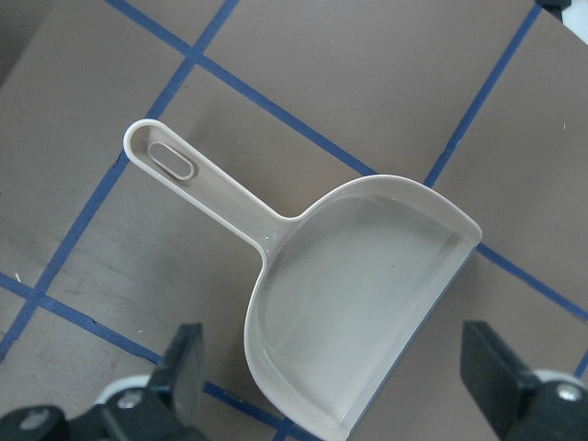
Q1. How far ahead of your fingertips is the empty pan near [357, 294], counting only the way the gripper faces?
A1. 22.4cm.

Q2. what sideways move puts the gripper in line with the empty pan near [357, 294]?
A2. Right by 3.5cm.

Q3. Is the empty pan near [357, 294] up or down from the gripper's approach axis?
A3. Down.

